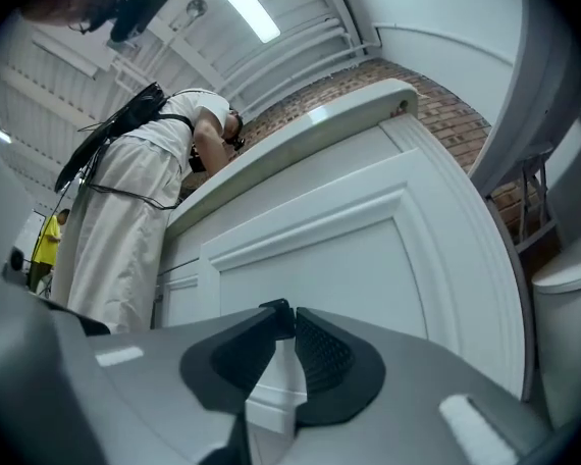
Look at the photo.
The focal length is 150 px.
Straight-line distance, the panel seen at column 366, row 250 to the spot at pixel column 165, row 264: 18.4 inches.
Straight-line distance, the spot at pixel column 254, row 318 to the spot at pixel column 287, row 353: 3.3 inches.
Straight-line distance, the spot at pixel column 314, row 139 to the spot at pixel column 207, row 230: 9.5 inches.
Straight-line distance, the spot at pixel column 407, row 297 to the spot at pixel column 414, row 320: 0.8 inches.
